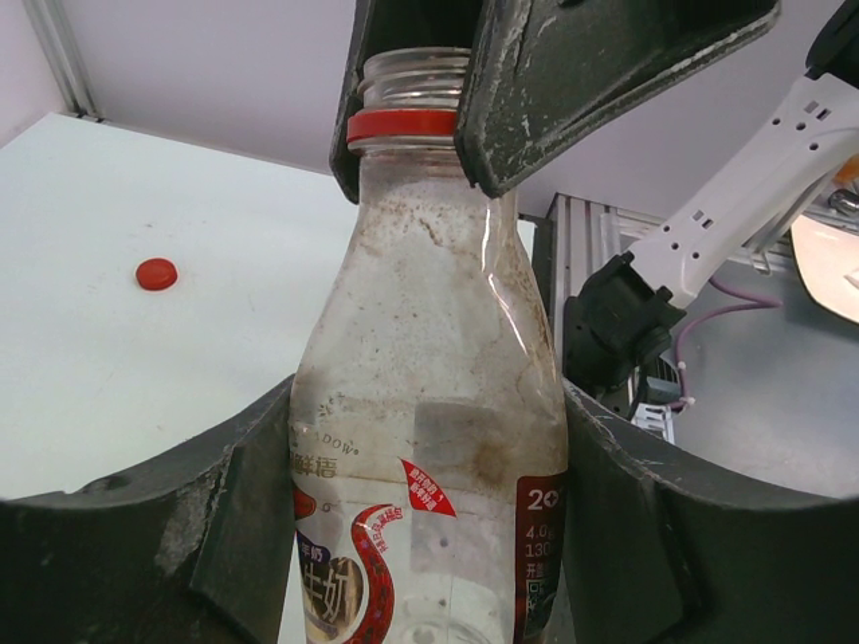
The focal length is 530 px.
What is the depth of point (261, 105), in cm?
75.7
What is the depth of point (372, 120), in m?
0.109
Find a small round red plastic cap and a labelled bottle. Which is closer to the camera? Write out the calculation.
Small round red plastic cap: at (156, 274), depth ≈ 56.6 cm
Labelled bottle: at (427, 425), depth ≈ 10.2 cm
Depths: 10.2 < 56.6
Answer: labelled bottle
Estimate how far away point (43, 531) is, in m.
0.047
